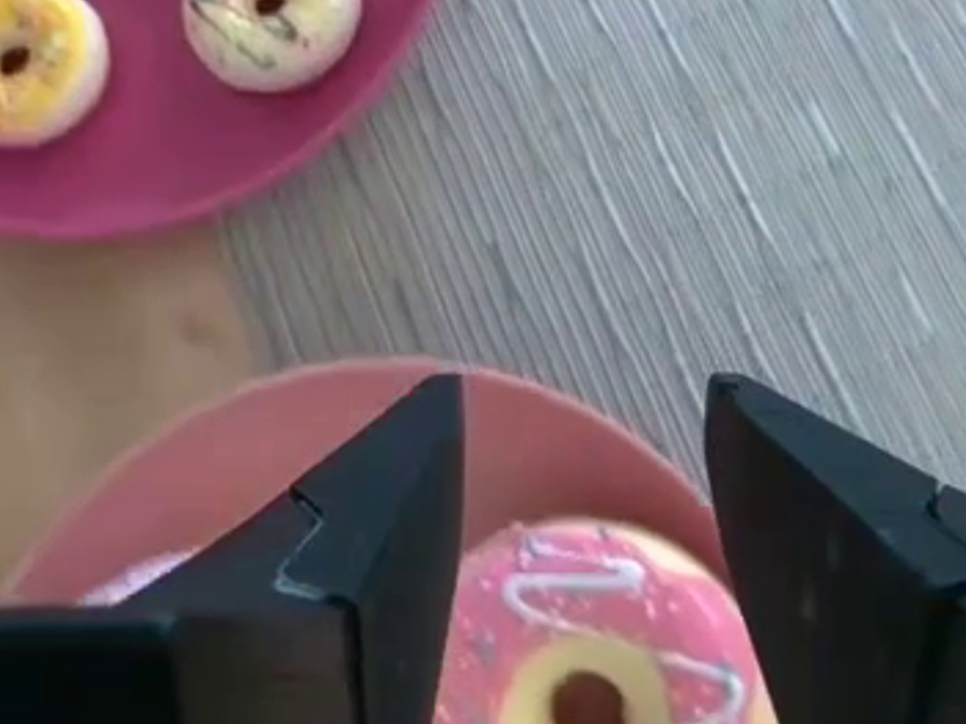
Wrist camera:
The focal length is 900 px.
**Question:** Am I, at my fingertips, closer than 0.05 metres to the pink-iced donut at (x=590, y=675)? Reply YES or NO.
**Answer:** NO

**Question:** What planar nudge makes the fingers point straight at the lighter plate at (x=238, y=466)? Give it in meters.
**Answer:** left by 0.079, down by 0.063

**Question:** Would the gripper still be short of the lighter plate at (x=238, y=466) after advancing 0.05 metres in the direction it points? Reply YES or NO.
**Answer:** YES

